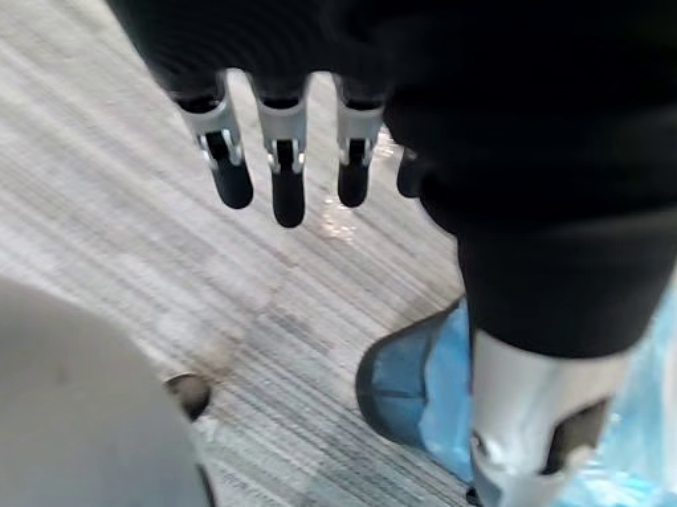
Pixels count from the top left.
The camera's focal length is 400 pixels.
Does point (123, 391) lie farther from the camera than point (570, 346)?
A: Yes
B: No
A
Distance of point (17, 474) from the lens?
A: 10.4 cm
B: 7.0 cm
A
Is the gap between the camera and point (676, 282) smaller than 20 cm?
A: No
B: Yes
A
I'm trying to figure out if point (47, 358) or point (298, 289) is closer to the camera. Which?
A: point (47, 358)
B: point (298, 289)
A
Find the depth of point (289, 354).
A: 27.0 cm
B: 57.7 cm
B
